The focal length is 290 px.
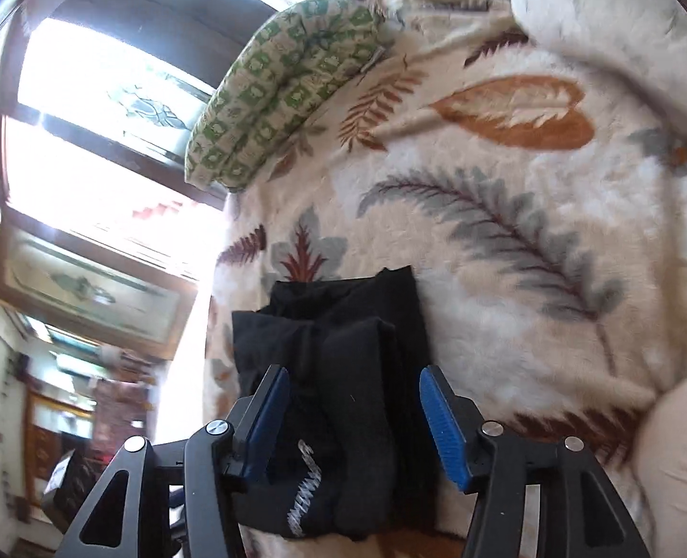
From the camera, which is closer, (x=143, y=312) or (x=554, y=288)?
(x=554, y=288)

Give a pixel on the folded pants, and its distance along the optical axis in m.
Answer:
(348, 383), 0.162 m

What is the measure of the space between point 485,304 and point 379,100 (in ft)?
0.995

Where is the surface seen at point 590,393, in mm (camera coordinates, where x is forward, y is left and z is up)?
(109, -136, -61)

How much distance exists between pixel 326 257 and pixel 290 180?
188 mm

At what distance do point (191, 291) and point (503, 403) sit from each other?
2.338 meters

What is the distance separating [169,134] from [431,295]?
146.1cm

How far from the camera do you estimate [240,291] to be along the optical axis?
421 mm

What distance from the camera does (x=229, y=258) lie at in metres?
0.500

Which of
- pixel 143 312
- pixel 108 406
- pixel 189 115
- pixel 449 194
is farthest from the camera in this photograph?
pixel 108 406

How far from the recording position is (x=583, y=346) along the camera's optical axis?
0.121 meters

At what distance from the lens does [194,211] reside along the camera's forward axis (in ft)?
6.851

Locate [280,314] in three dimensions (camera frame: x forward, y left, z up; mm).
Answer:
(269, 59, -33)

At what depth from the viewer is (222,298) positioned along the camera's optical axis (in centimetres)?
46.7

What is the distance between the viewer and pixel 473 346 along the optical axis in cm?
16.6

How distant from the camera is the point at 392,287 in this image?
0.678ft

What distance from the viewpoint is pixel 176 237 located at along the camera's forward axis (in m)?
2.136
